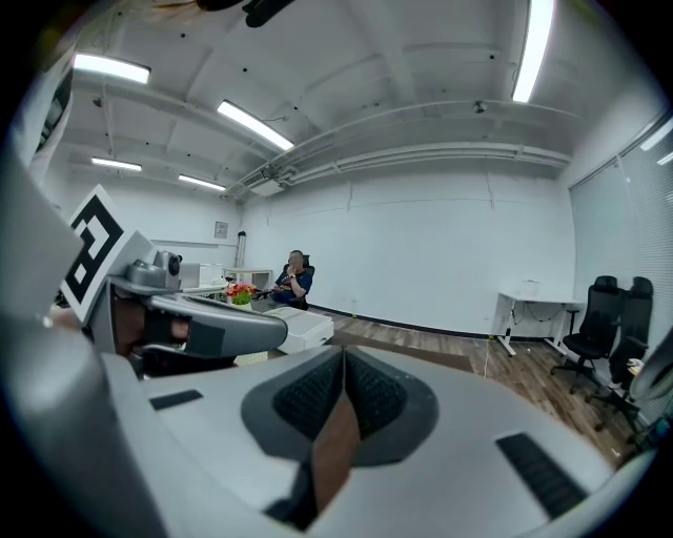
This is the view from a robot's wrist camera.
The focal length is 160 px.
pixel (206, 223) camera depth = 394 centimetres.
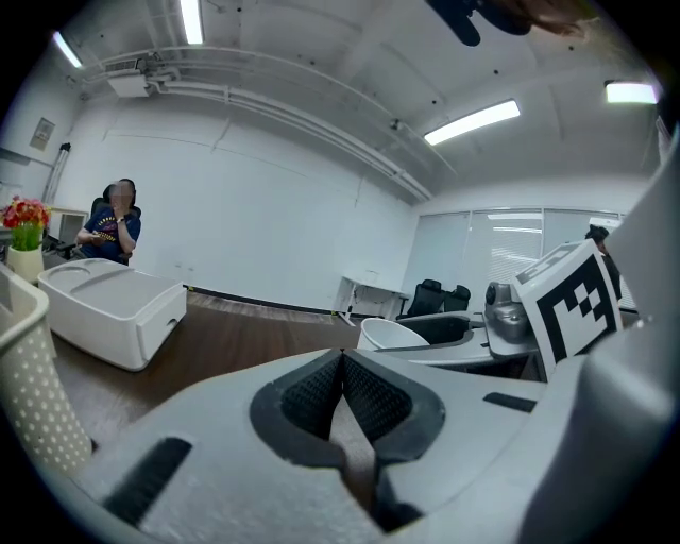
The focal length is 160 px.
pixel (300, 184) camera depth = 226 centimetres.
